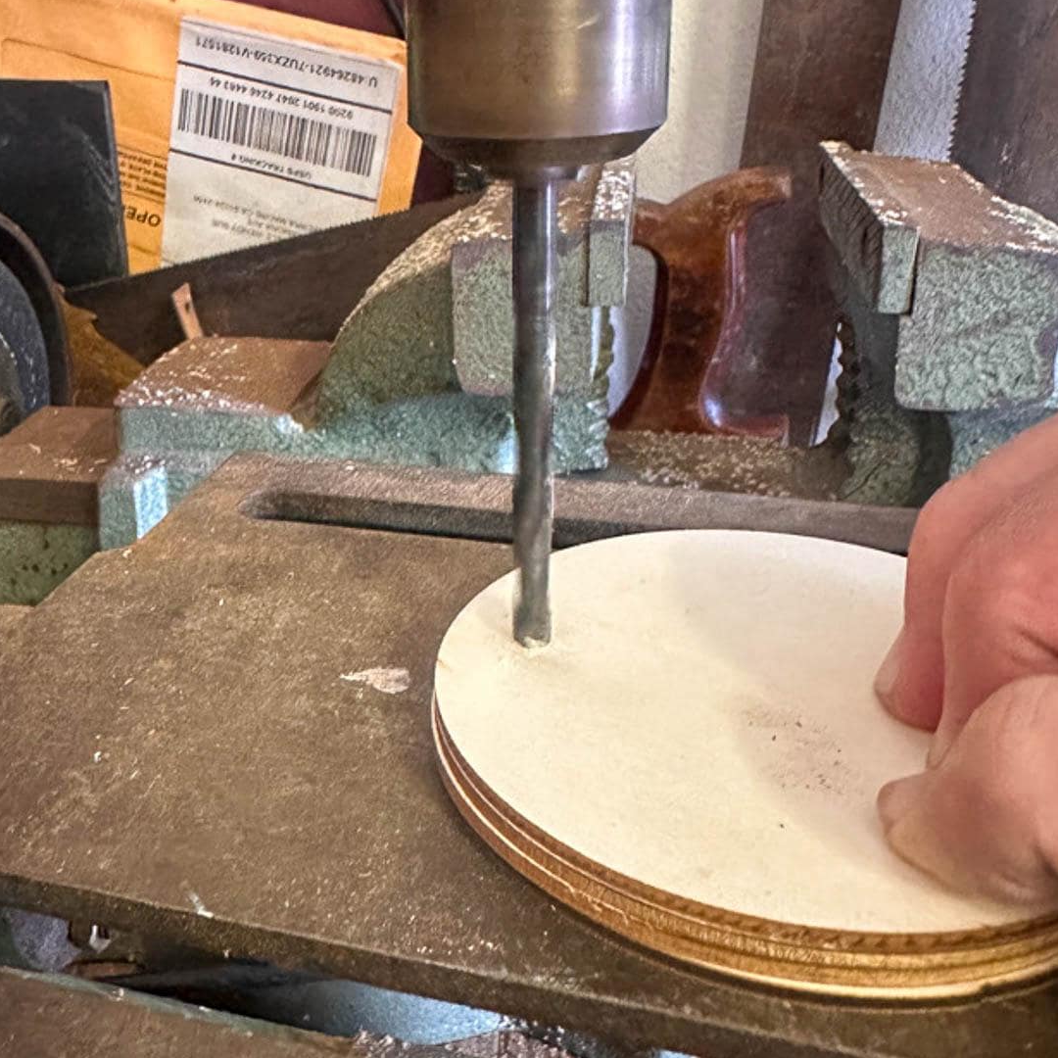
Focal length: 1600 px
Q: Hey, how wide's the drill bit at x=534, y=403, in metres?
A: 0.006m
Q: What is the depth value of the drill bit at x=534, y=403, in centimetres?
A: 24.4cm
